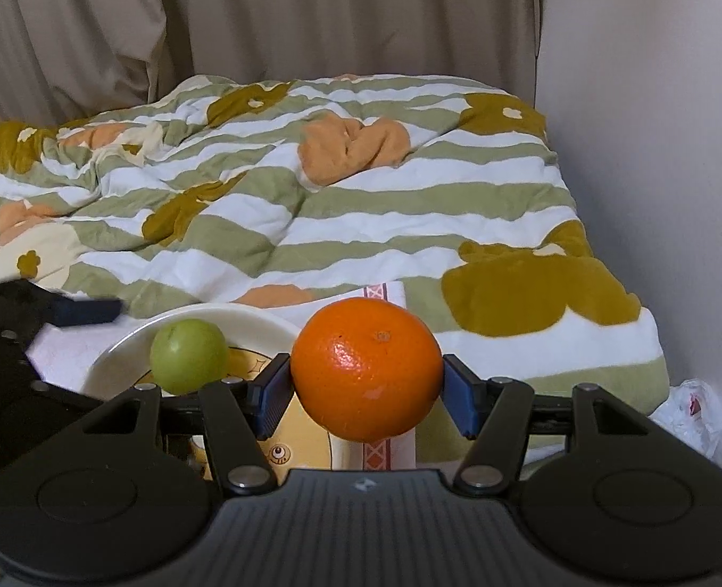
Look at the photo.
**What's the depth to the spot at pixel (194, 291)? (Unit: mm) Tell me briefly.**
Depth: 521mm.

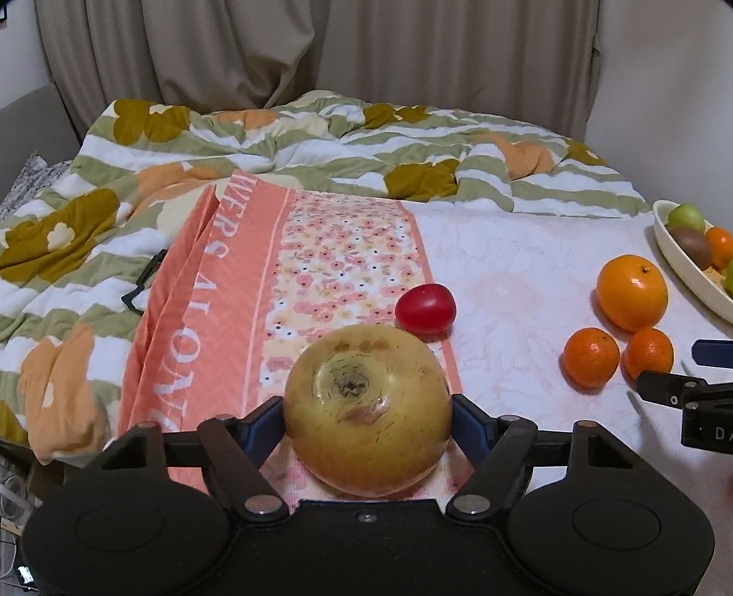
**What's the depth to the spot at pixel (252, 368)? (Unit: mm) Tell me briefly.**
Depth: 188mm.

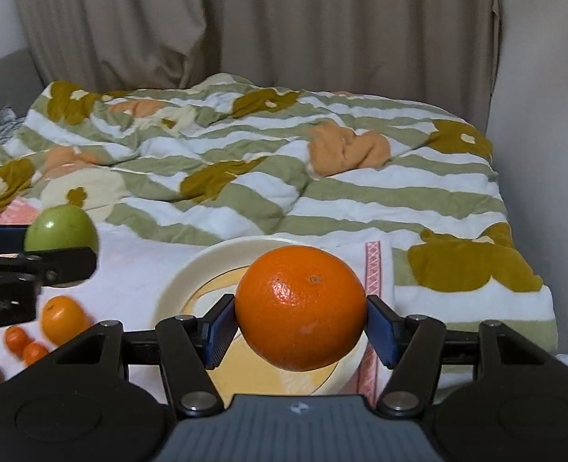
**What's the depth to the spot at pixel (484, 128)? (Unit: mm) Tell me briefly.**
Depth: 1120mm.

